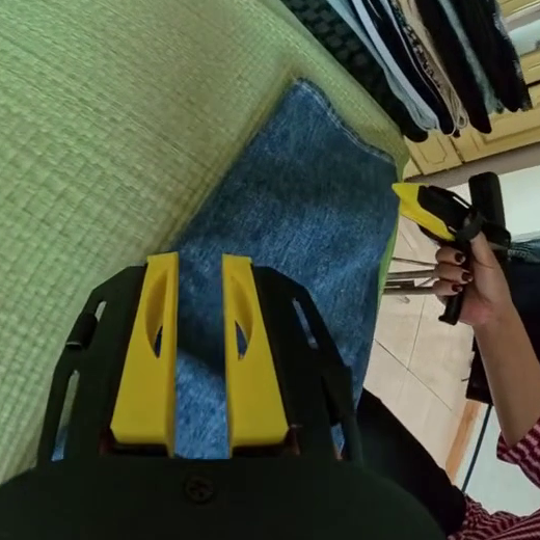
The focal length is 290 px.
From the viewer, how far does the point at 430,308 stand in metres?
1.806

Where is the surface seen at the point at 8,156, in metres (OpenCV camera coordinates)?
(-0.156, -0.073, 0.122)

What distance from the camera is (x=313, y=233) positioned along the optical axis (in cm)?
25.3

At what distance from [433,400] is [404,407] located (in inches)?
20.74

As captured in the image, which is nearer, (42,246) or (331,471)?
(331,471)

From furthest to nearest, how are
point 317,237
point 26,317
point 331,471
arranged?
point 317,237 > point 26,317 > point 331,471

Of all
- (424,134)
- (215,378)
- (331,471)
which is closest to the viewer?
(331,471)

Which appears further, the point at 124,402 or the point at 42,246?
the point at 42,246

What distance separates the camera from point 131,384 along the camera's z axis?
2.63 inches

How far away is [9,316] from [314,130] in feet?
0.977

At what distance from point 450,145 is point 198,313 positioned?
1.644 m

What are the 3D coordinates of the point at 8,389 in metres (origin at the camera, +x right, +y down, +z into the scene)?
(-0.147, 0.072, 0.114)

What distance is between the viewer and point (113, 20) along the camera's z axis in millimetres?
167

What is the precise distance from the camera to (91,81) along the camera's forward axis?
0.157 metres

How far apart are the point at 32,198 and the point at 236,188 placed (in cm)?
14.4

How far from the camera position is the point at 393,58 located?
314 mm

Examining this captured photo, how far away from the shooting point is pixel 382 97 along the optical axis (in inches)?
14.76

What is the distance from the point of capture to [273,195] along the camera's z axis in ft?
0.769

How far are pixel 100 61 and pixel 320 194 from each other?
0.710 feet

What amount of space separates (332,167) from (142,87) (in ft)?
0.619

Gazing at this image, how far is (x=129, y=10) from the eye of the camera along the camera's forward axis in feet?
0.576

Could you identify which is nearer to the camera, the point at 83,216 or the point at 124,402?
the point at 124,402

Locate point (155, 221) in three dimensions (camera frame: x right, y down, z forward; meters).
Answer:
(-0.075, -0.032, 0.180)
